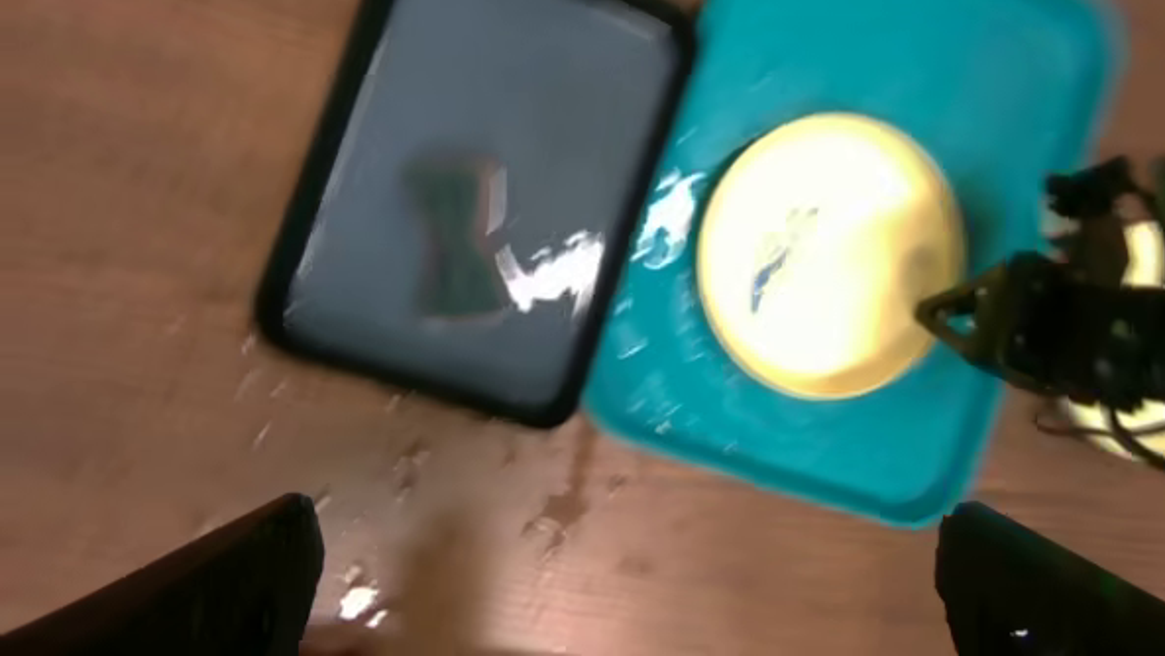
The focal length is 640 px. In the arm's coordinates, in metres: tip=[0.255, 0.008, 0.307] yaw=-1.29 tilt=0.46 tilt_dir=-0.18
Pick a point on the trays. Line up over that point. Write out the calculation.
Trays: pixel (531, 372)
Where the gripper would land: (521, 333)
Offset right in the picture ~ 0.006 m
Offset up in the picture ~ -0.025 m
Picture right, in the arm's axes = (cos(yaw), sin(yaw)) = (cos(-1.29), sin(-1.29)) = (0.277, -0.961)
Picture up, in the arm's axes = (-sin(yaw), cos(yaw)) = (0.961, 0.277)
Move = offset right * picture right + offset up * picture up = 0.006 * (0.277, -0.961) + (-0.025) * (0.961, 0.277) = (-0.022, -0.013) m
New position = tip + move = (0.255, 0.008) + (-0.022, -0.013) = (0.233, -0.005) m
Distance to move = sqrt((-0.022)**2 + (-0.013)**2) = 0.026 m
Already lined up (within 0.02 m)? 0.026 >= 0.02, so no
